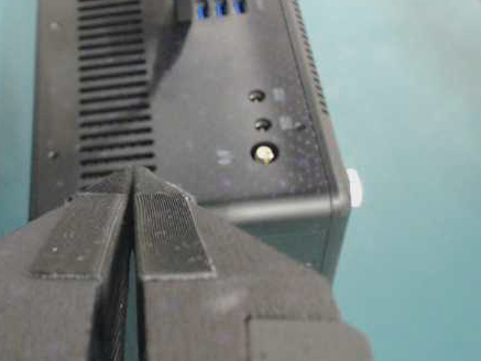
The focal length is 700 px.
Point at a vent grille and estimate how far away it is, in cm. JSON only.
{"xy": [115, 107], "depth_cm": 28.1}
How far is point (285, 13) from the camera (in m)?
0.30
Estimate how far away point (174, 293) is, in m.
0.09
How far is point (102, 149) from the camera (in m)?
0.27
